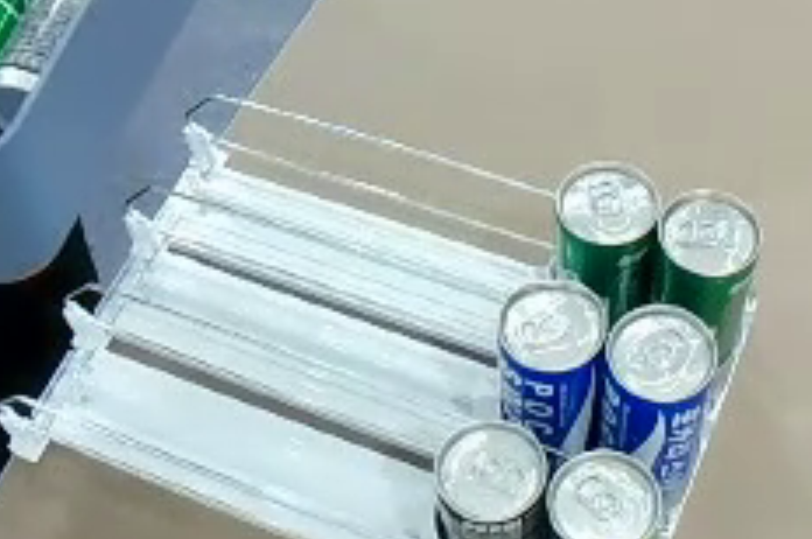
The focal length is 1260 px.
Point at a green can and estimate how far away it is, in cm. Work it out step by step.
Position in the image: (607, 204)
Edge pixels: (558, 241), (652, 241)
Span in pixels = 652 - 558 = 94 px
True span ≈ 4.7 cm
Depth = focal length × true span / span in pixels = 1260 × 4.7 / 94 = 63.0 cm
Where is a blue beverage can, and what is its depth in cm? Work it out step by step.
Position in the image: (551, 320)
Edge pixels: (502, 367), (596, 367)
Span in pixels = 596 - 502 = 94 px
True span ≈ 4.4 cm
Depth = focal length × true span / span in pixels = 1260 × 4.4 / 94 = 59.0 cm
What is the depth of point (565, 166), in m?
0.797
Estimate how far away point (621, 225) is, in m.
0.607
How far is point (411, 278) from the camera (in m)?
0.762
